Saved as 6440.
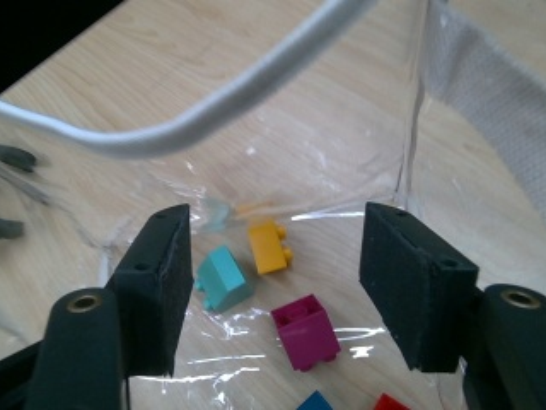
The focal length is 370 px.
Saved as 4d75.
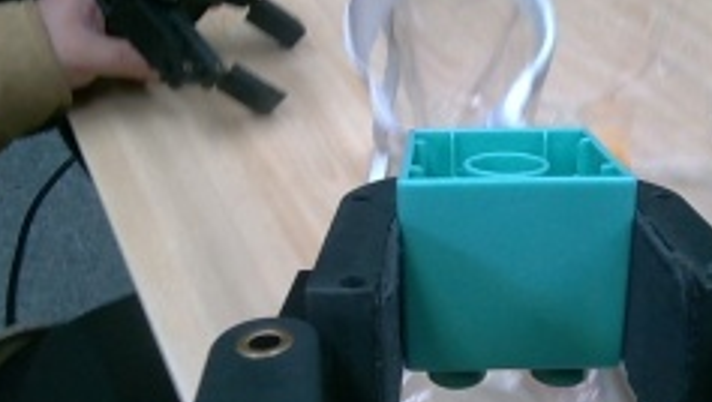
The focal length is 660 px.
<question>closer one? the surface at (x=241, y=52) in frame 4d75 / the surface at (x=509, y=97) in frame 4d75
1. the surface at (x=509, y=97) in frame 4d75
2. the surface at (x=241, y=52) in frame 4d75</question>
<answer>1</answer>
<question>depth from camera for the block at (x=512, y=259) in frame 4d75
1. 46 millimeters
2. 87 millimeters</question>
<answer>2</answer>
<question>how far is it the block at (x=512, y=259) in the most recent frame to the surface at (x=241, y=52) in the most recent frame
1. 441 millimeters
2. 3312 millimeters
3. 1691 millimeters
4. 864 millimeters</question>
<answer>1</answer>
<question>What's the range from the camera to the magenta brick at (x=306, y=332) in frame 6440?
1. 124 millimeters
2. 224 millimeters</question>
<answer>2</answer>
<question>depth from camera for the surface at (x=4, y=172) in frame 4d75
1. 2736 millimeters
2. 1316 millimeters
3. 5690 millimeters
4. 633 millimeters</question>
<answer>2</answer>
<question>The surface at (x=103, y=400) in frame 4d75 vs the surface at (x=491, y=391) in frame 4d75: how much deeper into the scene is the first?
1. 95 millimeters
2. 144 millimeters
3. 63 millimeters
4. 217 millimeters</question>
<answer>1</answer>
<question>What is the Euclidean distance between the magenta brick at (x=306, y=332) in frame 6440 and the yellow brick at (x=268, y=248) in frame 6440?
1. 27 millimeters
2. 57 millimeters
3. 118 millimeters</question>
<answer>2</answer>
